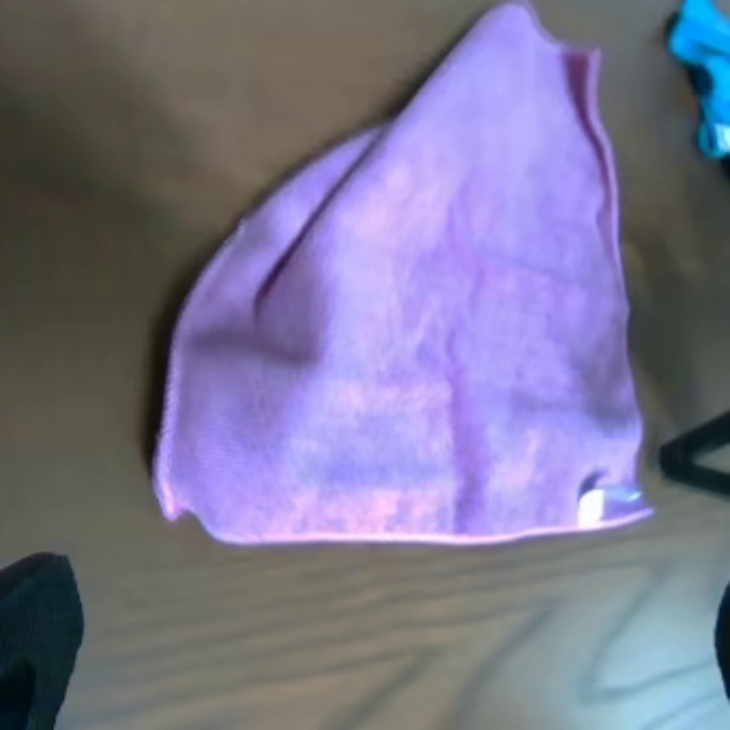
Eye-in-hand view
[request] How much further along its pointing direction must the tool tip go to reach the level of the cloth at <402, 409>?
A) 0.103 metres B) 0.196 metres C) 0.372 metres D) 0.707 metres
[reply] B
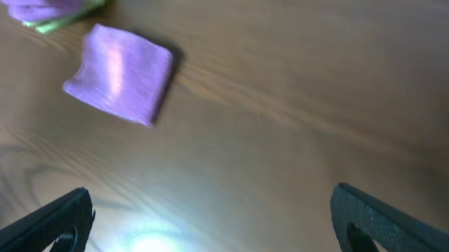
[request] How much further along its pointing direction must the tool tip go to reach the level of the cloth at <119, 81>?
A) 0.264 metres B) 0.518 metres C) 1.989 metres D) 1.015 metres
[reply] A
